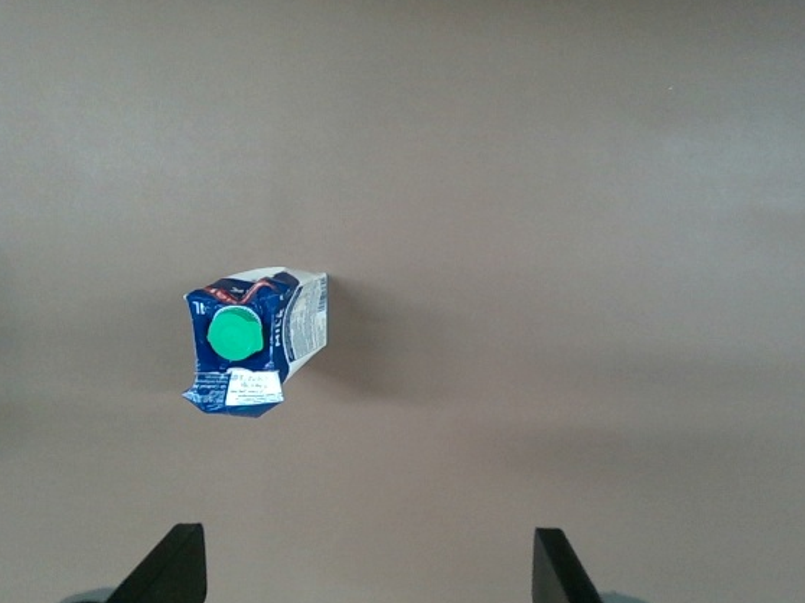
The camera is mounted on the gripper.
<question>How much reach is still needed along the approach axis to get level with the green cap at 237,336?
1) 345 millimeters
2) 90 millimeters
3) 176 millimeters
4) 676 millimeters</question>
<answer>3</answer>
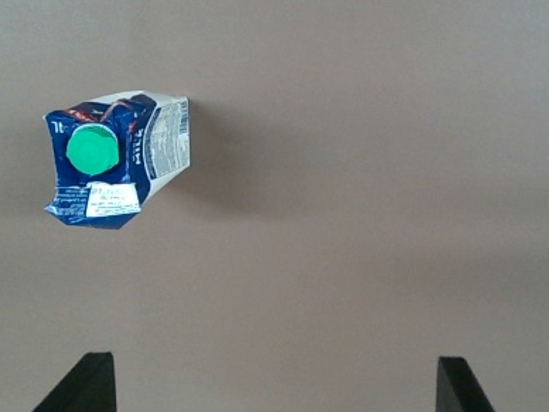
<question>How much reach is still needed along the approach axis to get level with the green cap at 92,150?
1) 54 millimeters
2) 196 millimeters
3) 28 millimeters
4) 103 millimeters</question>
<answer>2</answer>
